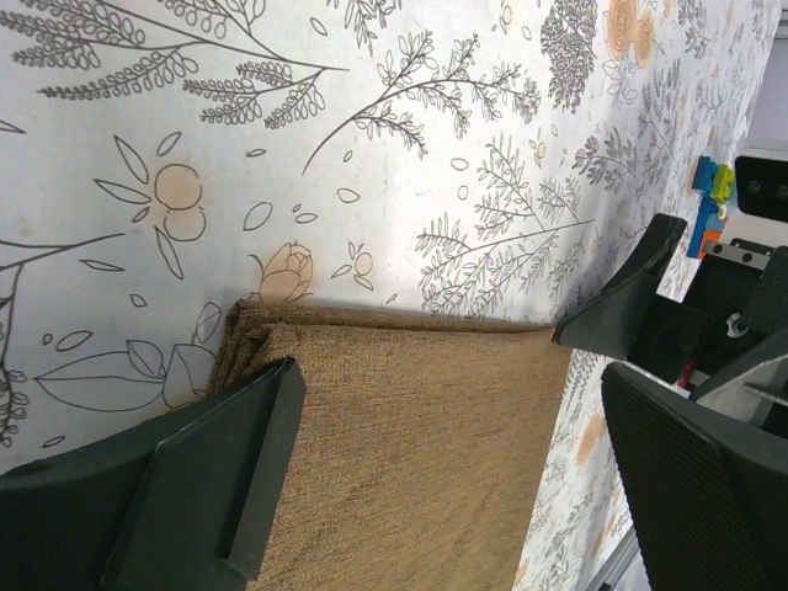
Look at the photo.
With col = int(2 * x / width), which index would the cloth at (202, 153) get, column 0 or column 1?
A: column 1
B: column 0
B
Starting from the middle of the photo, should the arm slide right or left to touch the cloth at (202, 153)?
A: right
B: left
B
